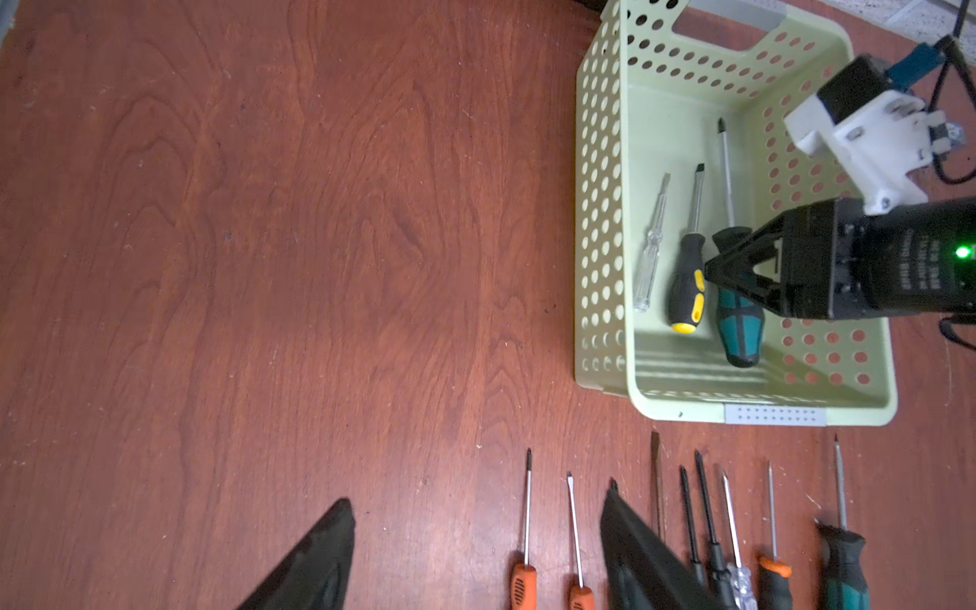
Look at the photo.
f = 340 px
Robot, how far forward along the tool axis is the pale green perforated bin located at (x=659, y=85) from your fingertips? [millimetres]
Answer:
325
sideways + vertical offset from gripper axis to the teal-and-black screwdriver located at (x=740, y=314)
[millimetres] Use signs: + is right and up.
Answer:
(213, -42)
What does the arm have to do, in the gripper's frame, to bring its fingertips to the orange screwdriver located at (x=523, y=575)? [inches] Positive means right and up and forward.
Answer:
(1.1, -6.8, 2.8)
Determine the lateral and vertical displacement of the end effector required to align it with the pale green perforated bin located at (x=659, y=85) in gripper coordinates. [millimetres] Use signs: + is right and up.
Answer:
(171, 120)
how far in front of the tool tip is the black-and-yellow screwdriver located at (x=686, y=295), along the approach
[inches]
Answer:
7.9
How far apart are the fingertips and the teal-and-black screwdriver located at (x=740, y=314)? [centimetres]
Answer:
28.7
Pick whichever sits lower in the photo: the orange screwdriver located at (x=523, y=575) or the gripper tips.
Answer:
The orange screwdriver located at (x=523, y=575).
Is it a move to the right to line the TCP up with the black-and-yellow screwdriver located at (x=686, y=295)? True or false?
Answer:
True.
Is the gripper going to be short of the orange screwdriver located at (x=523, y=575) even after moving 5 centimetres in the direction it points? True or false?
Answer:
True.
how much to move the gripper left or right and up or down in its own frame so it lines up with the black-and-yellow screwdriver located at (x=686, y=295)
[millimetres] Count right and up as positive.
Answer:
(172, -32)
